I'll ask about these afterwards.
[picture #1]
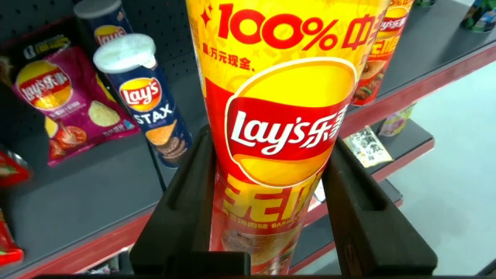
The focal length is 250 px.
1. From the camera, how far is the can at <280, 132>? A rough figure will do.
approx. 7cm
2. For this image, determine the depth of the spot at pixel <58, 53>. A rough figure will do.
approx. 40cm
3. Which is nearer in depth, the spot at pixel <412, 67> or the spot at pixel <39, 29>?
the spot at pixel <39, 29>
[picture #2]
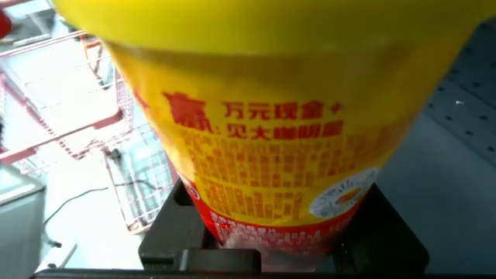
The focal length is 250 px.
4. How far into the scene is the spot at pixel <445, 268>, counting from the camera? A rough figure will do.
approx. 21cm
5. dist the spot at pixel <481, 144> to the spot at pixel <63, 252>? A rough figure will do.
approx. 141cm
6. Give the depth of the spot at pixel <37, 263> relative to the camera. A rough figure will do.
approx. 111cm
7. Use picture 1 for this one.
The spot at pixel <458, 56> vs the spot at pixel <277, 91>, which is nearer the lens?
the spot at pixel <277, 91>
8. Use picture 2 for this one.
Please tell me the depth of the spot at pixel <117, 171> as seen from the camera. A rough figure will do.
approx. 130cm
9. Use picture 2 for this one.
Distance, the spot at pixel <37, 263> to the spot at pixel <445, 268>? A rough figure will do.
approx. 146cm
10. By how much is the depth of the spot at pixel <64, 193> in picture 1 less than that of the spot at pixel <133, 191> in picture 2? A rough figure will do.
83cm
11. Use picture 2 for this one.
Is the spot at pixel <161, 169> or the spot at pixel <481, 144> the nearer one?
the spot at pixel <481, 144>
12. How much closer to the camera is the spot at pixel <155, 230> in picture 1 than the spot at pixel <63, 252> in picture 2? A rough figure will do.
103cm
